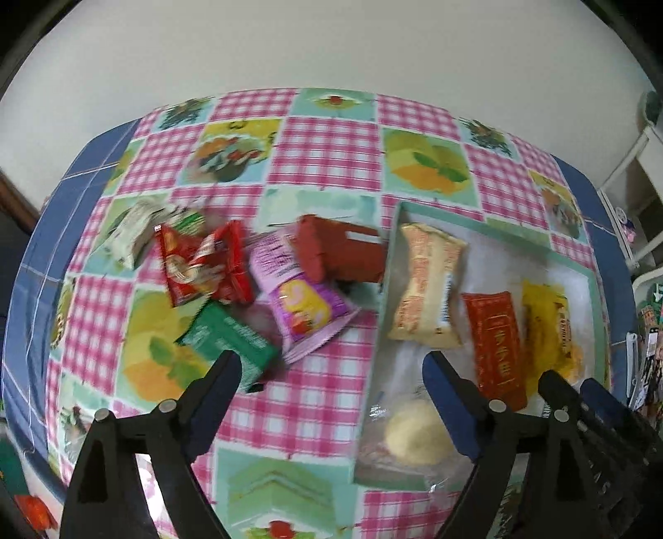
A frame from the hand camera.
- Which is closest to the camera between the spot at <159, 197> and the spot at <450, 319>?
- The spot at <450, 319>
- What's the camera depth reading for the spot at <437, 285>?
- 17.4 cm
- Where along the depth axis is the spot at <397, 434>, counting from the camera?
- 13.8 cm
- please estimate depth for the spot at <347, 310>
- 18.2 cm
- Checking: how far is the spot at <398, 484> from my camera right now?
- 13.3 cm
